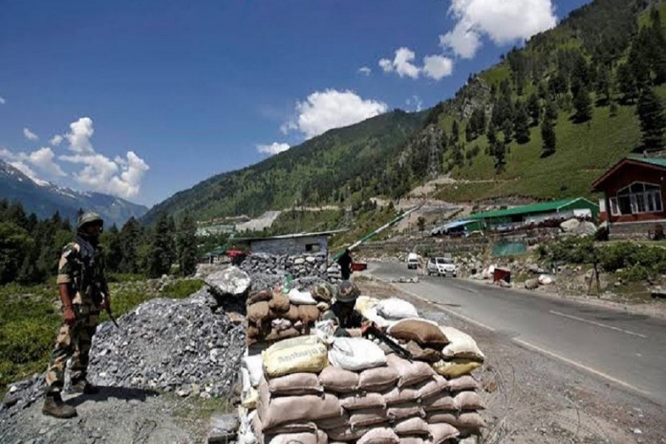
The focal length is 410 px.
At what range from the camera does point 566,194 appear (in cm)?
6106

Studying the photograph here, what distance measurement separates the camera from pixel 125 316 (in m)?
11.2

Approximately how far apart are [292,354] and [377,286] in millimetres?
20166

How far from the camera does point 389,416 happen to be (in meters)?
4.73

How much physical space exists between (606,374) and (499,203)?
223 feet

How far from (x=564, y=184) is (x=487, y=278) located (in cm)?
4410

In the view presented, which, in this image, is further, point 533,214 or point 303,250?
point 533,214

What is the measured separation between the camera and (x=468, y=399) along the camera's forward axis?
207 inches

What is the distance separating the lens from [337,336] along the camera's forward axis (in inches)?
207

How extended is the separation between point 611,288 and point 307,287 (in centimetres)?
1386

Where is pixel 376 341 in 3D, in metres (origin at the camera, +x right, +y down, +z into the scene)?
(0.58, 1.59, 5.48)

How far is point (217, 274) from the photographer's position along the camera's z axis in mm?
11664

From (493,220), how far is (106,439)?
59.1 meters

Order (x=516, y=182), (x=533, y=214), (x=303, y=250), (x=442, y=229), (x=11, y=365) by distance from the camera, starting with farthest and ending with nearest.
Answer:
1. (x=516, y=182)
2. (x=442, y=229)
3. (x=533, y=214)
4. (x=303, y=250)
5. (x=11, y=365)

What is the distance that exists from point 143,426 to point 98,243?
314 centimetres

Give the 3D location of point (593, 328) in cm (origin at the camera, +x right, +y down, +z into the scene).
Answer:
(796, 324, 1255)

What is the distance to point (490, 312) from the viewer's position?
16.2 metres

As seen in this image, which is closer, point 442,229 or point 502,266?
point 502,266

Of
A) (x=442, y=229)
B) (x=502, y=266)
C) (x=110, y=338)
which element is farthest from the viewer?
(x=442, y=229)

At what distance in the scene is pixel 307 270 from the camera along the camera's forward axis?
1773 centimetres

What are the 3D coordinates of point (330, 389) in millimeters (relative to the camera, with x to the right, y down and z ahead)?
(-29, 1856, 4555)

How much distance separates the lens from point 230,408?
7.12 m

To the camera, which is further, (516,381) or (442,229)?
(442,229)
